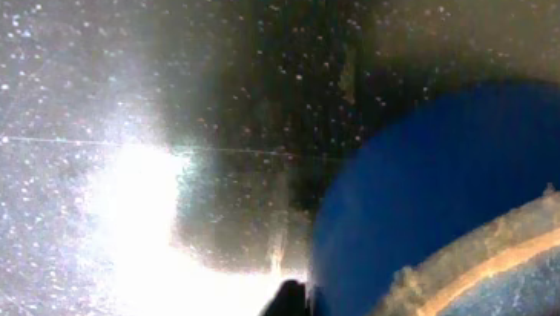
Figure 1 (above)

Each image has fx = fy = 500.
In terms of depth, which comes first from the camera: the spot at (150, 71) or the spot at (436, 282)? spot at (436, 282)
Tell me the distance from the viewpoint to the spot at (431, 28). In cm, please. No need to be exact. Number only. 10
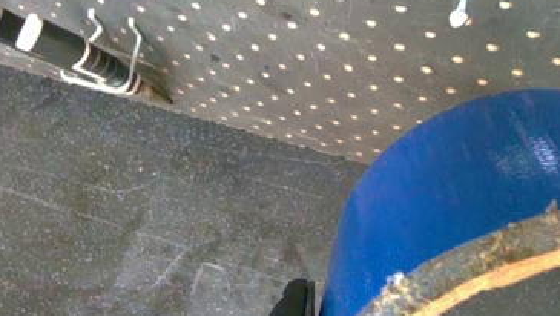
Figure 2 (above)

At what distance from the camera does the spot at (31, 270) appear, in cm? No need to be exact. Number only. 39
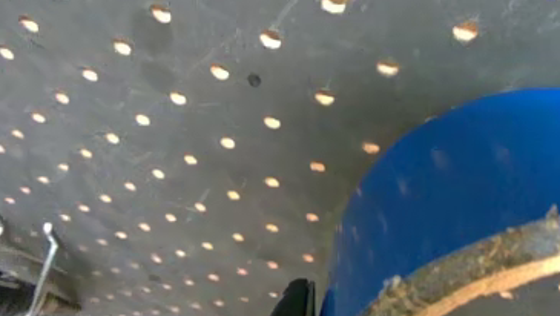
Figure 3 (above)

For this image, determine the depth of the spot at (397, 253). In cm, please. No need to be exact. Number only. 7
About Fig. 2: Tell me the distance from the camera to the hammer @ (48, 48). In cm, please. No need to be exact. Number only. 23
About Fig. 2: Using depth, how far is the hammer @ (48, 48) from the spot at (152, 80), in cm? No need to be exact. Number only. 13
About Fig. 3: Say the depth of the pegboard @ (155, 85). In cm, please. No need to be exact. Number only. 14
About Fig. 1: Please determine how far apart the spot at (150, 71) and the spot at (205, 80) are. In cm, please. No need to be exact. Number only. 1
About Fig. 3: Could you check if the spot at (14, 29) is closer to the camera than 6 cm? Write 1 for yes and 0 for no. 0
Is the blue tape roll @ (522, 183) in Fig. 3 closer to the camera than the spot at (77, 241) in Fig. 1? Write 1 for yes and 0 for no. 1
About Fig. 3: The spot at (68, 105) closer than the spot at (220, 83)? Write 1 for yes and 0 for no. 0
